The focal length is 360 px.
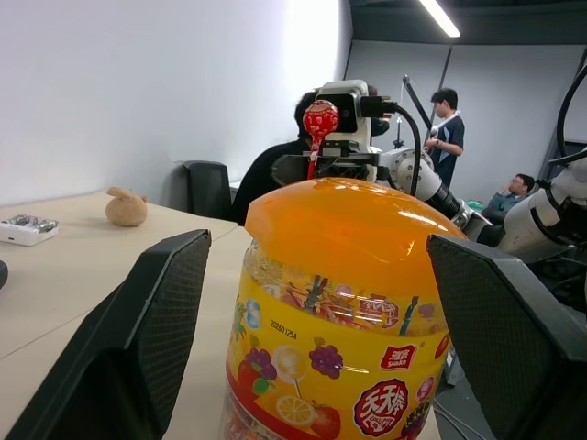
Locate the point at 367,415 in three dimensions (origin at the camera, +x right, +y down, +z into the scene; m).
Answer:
(0.038, 0.098, 0.180)

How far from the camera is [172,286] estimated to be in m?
0.073

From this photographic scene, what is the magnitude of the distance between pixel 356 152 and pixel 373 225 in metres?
0.171

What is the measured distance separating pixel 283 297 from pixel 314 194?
5.7cm

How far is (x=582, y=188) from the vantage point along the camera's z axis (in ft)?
1.160

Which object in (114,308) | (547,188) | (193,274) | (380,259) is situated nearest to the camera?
(114,308)

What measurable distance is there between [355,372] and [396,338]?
2.6 centimetres

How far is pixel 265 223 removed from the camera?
193mm

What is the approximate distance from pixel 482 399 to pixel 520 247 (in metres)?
0.426

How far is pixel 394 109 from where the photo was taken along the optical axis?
1.144 ft

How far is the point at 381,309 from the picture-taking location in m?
0.168

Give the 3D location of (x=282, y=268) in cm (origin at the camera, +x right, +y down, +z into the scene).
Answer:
(-0.5, 2.3, 18.1)

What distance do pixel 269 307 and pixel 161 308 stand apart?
0.399ft

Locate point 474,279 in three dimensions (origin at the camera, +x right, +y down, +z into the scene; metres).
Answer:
(0.040, 0.013, 0.078)

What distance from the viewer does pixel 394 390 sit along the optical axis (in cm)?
17.9

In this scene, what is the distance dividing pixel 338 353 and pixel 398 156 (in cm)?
34.3

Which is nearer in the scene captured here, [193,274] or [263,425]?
[193,274]

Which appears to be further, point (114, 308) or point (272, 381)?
point (272, 381)

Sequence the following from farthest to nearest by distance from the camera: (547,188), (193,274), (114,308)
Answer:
(547,188) > (193,274) > (114,308)

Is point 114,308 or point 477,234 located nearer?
point 114,308

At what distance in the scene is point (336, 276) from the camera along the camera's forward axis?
0.168 m

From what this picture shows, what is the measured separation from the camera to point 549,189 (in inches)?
15.42

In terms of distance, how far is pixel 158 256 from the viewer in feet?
0.247
